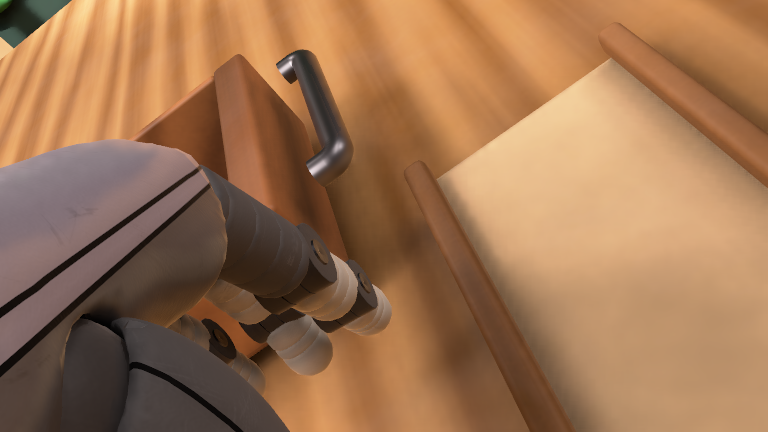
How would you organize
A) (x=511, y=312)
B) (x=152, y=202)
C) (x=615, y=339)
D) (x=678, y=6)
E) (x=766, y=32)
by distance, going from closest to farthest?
(x=152, y=202) < (x=615, y=339) < (x=511, y=312) < (x=766, y=32) < (x=678, y=6)

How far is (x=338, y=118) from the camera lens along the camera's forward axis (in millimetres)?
288

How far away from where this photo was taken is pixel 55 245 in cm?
7.7

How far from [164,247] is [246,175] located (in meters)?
0.18

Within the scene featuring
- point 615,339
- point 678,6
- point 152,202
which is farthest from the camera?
point 678,6

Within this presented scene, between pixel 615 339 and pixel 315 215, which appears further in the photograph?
pixel 315 215

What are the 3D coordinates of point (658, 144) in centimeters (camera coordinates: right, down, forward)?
(9.0, -2.3, 23.9)

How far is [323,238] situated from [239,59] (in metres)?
0.12

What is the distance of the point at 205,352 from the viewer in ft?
0.28

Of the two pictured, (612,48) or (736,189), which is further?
(612,48)

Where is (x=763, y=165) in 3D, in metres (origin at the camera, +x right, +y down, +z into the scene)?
(0.104, -0.014, 0.200)

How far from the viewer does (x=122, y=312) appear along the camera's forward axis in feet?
0.28

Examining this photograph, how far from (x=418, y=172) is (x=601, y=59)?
3.70 inches

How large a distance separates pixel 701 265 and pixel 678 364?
0.03 metres

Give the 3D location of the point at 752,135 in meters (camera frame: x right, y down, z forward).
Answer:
(0.105, -0.023, 0.207)

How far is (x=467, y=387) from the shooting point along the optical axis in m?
0.24

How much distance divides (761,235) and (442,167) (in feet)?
0.48

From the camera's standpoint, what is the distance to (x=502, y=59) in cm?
34.5

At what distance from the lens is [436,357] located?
256 mm

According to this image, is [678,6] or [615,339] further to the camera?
[678,6]

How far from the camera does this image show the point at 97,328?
79 mm

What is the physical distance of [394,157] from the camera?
0.34m
